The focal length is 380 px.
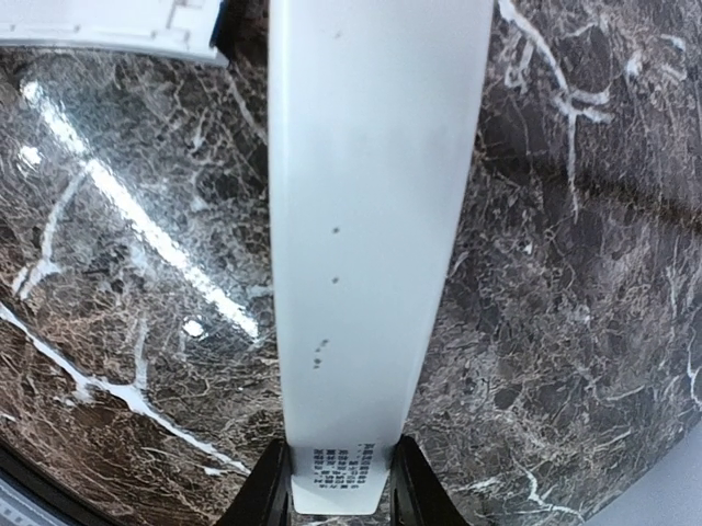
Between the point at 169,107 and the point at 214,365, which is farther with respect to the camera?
the point at 214,365

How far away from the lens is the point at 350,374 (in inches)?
2.83

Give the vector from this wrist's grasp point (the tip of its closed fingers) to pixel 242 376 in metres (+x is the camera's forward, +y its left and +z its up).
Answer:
(0.050, 0.040, 0.007)

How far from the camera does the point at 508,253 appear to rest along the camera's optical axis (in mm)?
138

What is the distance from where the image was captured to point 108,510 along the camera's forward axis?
0.17 m

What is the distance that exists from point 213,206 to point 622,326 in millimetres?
210

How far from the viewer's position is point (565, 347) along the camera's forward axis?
163mm

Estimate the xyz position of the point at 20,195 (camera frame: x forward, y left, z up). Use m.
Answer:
(0.104, 0.121, 0.026)

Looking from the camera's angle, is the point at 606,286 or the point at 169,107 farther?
the point at 606,286

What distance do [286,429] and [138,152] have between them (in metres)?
0.10

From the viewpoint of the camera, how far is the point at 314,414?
0.08 meters

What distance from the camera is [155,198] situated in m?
0.11

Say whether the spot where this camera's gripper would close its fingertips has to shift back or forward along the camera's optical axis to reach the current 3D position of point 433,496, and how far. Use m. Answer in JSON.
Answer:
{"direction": "back", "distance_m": 0.029}

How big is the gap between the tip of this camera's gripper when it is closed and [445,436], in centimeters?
10.2

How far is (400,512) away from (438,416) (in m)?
0.09

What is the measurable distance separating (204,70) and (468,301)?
0.13 m

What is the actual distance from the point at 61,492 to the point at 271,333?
197 mm

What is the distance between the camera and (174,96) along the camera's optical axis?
103mm

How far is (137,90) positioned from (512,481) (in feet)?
0.95

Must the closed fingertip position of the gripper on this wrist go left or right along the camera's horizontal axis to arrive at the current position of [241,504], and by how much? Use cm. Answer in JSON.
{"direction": "left", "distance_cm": 2.0}

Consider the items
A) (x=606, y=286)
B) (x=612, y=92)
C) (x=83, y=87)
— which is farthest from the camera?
(x=606, y=286)

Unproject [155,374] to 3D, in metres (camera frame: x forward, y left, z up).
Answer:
(0.138, 0.077, -0.046)

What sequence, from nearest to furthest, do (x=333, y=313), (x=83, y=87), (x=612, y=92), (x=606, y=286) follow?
(x=333, y=313) → (x=83, y=87) → (x=612, y=92) → (x=606, y=286)

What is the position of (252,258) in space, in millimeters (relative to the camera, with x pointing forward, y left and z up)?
(126, 30, 2)

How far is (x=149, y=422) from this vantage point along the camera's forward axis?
148 mm

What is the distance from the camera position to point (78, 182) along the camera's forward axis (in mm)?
107

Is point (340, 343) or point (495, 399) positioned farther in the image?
point (495, 399)
